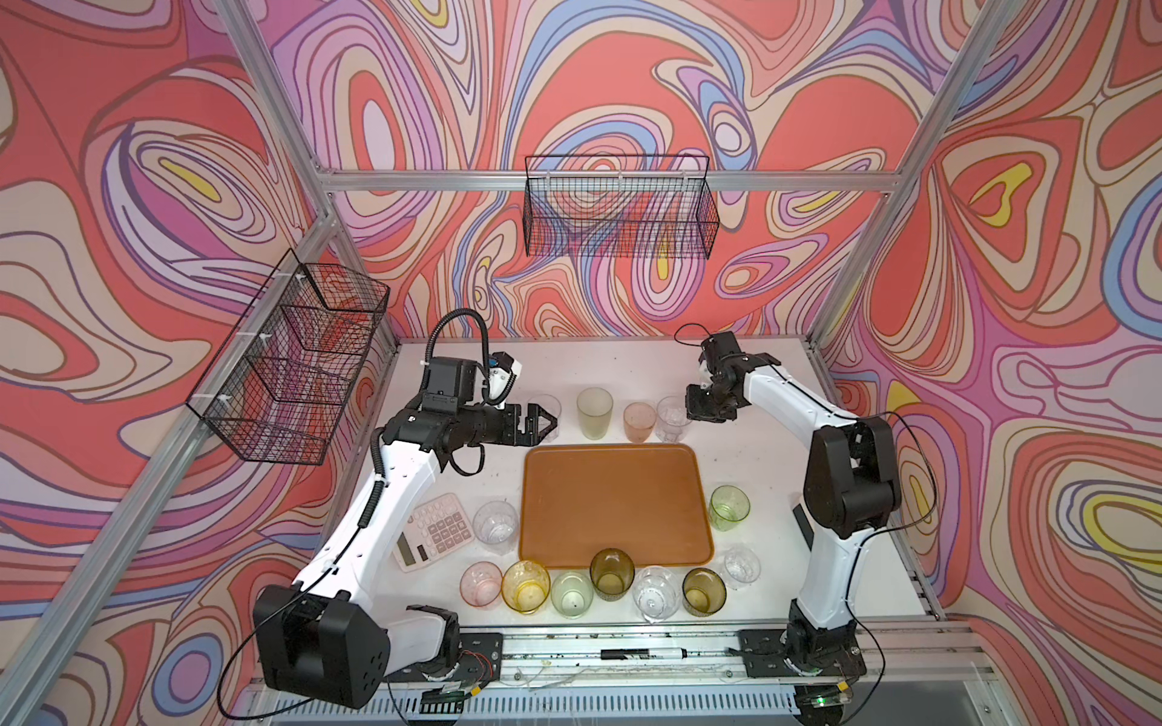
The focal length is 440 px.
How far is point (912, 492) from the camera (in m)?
0.908
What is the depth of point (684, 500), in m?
0.940
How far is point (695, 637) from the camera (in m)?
0.784
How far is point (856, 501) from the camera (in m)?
0.541
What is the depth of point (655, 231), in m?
1.037
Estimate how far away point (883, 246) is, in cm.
99.6
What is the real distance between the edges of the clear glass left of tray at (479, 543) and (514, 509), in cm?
9.7
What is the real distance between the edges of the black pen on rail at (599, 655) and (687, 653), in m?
0.149
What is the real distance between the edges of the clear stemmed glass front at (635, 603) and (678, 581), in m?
0.103
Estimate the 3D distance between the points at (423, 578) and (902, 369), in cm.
105.6
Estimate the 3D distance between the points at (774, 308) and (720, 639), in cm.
83.2
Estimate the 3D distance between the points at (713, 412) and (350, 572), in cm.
66.0
